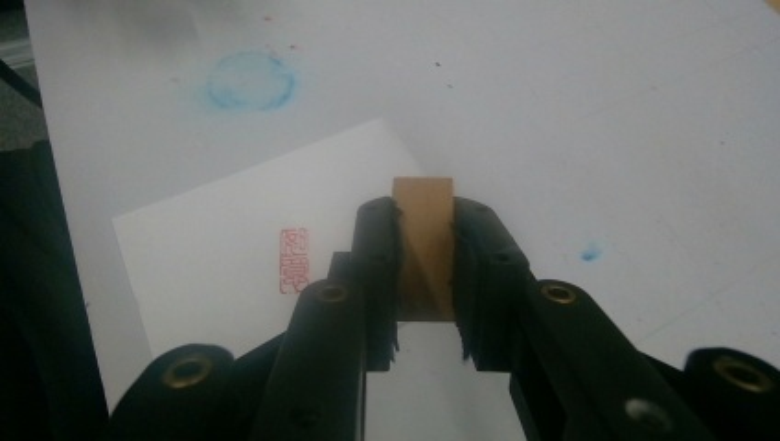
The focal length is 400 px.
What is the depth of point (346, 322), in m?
0.068
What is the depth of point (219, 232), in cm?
19.1
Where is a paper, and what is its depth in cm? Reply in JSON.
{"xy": [225, 247], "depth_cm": 18.8}
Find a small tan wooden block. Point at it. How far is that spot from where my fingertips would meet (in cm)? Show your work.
Where the fingertips would meet: pixel (420, 251), depth ≈ 11.2 cm
Small tan wooden block: pixel (420, 193), depth ≈ 10.7 cm
Ahead = object depth - fingertip depth = 10.7 - 11.2 = -0.5 cm
Right of the fingertips ≈ 0.0 cm
Down from the fingertips ≈ -1.6 cm
Distance = √(ahead² + right² + down²) = √((-0.5)² + 0.0² + (-1.6)²) = 1.7 cm
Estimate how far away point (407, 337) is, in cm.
17.8
